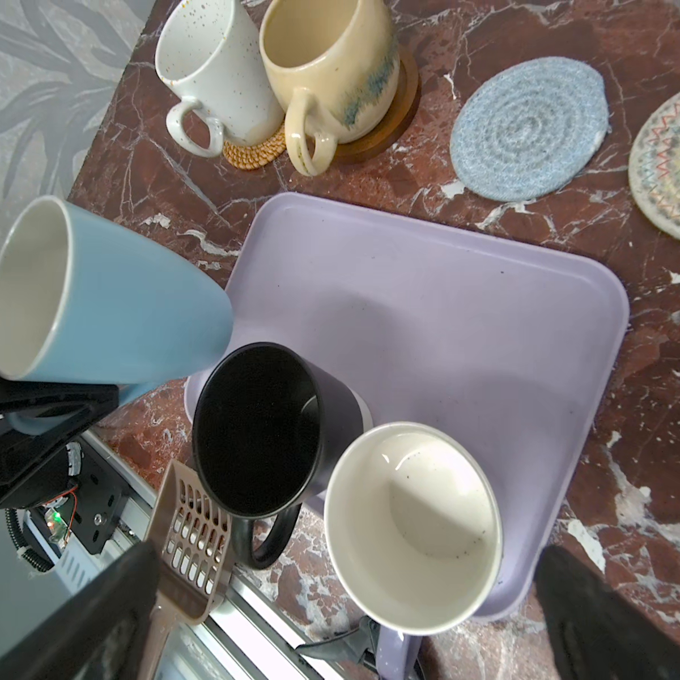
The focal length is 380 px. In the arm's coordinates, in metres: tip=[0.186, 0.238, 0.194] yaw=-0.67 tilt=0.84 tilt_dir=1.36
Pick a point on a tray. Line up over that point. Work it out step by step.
Tray: pixel (429, 307)
Where the gripper would land: (459, 493)
Gap right in the image: about -0.013 m
Gap up in the image: about 0.123 m
Image right, in the arm's axes = (cos(yaw), sin(yaw)) = (cos(-0.67), sin(-0.67)) = (0.784, -0.621)
Image up, in the arm's axes = (-sin(yaw), cos(yaw)) = (0.621, 0.784)
Move = gap right * image right + gap up * image up = -0.013 * (0.784, -0.621) + 0.123 * (0.621, 0.784) = (0.066, 0.105) m
New position = tip + move = (0.186, 0.238) + (0.066, 0.105) = (0.252, 0.343) m
Length of the move = sqrt(0.066^2 + 0.105^2) = 0.124 m
Lined up to begin with (within 0.02 m)? 0.124 >= 0.02, so no
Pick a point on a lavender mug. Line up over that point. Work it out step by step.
Lavender mug: pixel (411, 523)
Where the gripper would land: (459, 493)
Gap right in the image: about -0.033 m
Gap up in the image: about -0.020 m
Image right, in the arm's axes = (cos(yaw), sin(yaw)) = (cos(-0.67), sin(-0.67)) = (0.784, -0.621)
Image up, in the arm's axes = (-sin(yaw), cos(yaw)) = (0.621, 0.784)
Move = gap right * image right + gap up * image up = -0.033 * (0.784, -0.621) + (-0.020) * (0.621, 0.784) = (-0.038, 0.005) m
New position = tip + move = (0.186, 0.238) + (-0.038, 0.005) = (0.148, 0.243) m
Length of the move = sqrt((-0.038)^2 + 0.005^2) = 0.038 m
Lined up to begin with (within 0.02 m)? 0.038 >= 0.02, so no
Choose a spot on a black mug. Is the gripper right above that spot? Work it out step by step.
Black mug: pixel (258, 429)
Where the gripper would land: (459, 493)
Gap right in the image: about -0.126 m
Gap up in the image: about 0.039 m
Image right, in the arm's axes = (cos(yaw), sin(yaw)) = (cos(-0.67), sin(-0.67)) = (0.784, -0.621)
Image up, in the arm's axes = (-sin(yaw), cos(yaw)) = (0.621, 0.784)
Move = gap right * image right + gap up * image up = -0.126 * (0.784, -0.621) + 0.039 * (0.621, 0.784) = (-0.075, 0.109) m
New position = tip + move = (0.186, 0.238) + (-0.075, 0.109) = (0.111, 0.347) m
Length of the move = sqrt((-0.075)^2 + 0.109^2) = 0.132 m
Lined up (within 0.02 m)? 0.132 >= 0.02, so no
